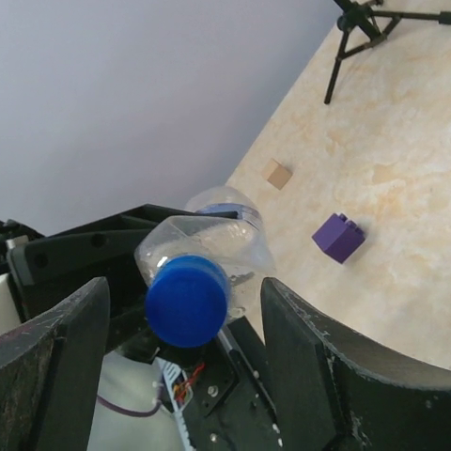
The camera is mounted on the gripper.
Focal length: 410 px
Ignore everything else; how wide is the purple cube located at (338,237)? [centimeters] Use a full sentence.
Edge to edge, the purple cube located at (338,237) spans 4.3 centimetres.
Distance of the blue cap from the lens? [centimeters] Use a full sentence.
The camera is separated from the blue cap by 14.5 centimetres.
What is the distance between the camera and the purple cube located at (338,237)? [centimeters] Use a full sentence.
The camera is separated from the purple cube located at (338,237) by 43.0 centimetres.
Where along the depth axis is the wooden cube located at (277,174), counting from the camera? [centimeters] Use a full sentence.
Relative to the camera, the wooden cube located at (277,174) sits at a depth of 60.3 centimetres.
